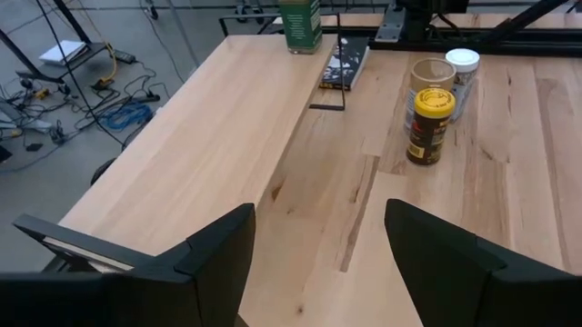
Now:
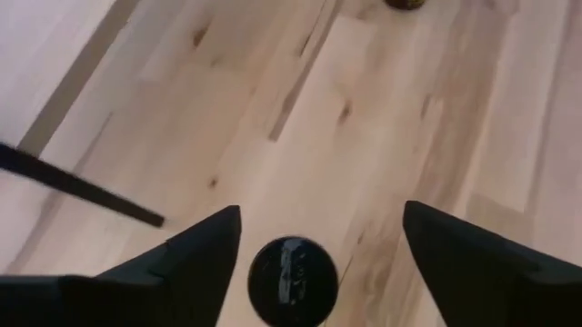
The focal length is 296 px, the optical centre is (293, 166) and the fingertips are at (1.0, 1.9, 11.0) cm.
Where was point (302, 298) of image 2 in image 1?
out of view
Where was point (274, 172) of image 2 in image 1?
[349, 298]
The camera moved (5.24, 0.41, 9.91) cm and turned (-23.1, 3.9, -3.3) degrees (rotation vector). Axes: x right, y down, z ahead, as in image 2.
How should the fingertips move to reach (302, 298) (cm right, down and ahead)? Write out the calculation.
Same point in image 1: out of view, so can't triangulate
Estimated depth ≈ 13.7 cm
Right of the camera = (x − centre x) × depth / focal length = (302 − 293) × 13.7 / 296 = 0.4 cm
Down from the camera = (y − centre y) × depth / focal length = (298 − 166) × 13.7 / 296 = 6.1 cm
From the fingertips = (right, down, depth) − fingertips = (0.4, 6.1, 13.7) − (1.0, 1.9, 11.0) = (-0.6, 4.2, 2.7) cm
Is that point where the fingertips would close? no
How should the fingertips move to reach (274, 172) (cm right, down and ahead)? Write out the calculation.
Same point in image 1: (349, 298)
Lens distortion: small
Without the rotation = (349, 298) rotated by (23.1, -3.9, 3.3) degrees = (320, 172)
Shift in x = 320 − 274 = 46 px
Pixels from centre = 320 − 293 = 27 px
Depth = (focal length × move right − pixels from centre × move ahead) / shift = (296 × 5.24 − 27 × 9.91) / 46 = (1551.04 − 267.57) / 46 = 1283.47 / 46 = 27.9 cm
Right of the camera = (x − centre x) × depth / focal length = (274 − 293) × 27.9 / 296 = -1.8 cm
Down from the camera = (y − centre y) × depth / focal length = (172 − 166) × 27.9 / 296 = 0.6 cm
From the fingertips = (right, down, depth) − fingertips = (-1.8, 0.6, 27.9) − (1.0, 1.9, 11.0) = (-2.8, -1.3, 16.9) cm
Is that point where the fingertips would close? no
